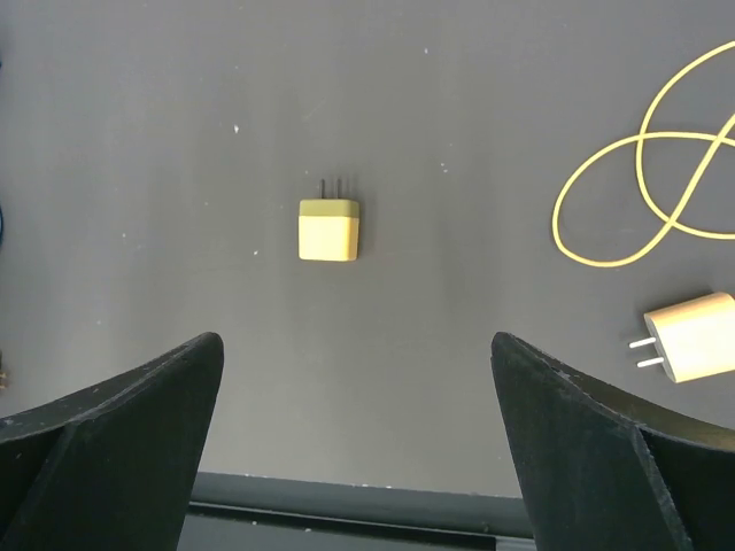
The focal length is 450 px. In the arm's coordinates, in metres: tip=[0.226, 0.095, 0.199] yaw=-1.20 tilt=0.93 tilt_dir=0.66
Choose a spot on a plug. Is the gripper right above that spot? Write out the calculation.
Plug: pixel (693, 332)
Going straight down, the gripper lands at: (451, 309)
Error right in the picture: about 0.143 m
Error up in the picture: about -0.008 m
Picture right, in the arm's axes = (cos(yaw), sin(yaw)) = (cos(-1.20), sin(-1.20)) = (0.362, -0.932)
Picture up, in the arm's axes = (-sin(yaw), cos(yaw)) = (0.932, 0.362)
Move = error right * picture right + error up * picture up = 0.143 * (0.362, -0.932) + (-0.008) * (0.932, 0.362) = (0.044, -0.136) m
Target = tip + move = (0.226, 0.095) + (0.044, -0.136) = (0.270, -0.041) m
Length of the move = sqrt(0.044^2 + (-0.136)^2) = 0.143 m
Lined up (within 0.02 m)? 0.143 >= 0.02, so no
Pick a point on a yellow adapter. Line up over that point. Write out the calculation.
Yellow adapter: pixel (327, 220)
Going straight down, the gripper lands at: (451, 309)
Error right in the picture: about -0.085 m
Error up in the picture: about 0.064 m
Picture right, in the arm's axes = (cos(yaw), sin(yaw)) = (cos(-1.20), sin(-1.20)) = (0.362, -0.932)
Picture up, in the arm's axes = (-sin(yaw), cos(yaw)) = (0.932, 0.362)
Move = error right * picture right + error up * picture up = -0.085 * (0.362, -0.932) + 0.064 * (0.932, 0.362) = (0.029, 0.102) m
Target = tip + move = (0.226, 0.095) + (0.029, 0.102) = (0.255, 0.197) m
Length of the move = sqrt(0.029^2 + 0.102^2) = 0.106 m
Lined up already (within 0.02 m)? 0.106 >= 0.02, so no
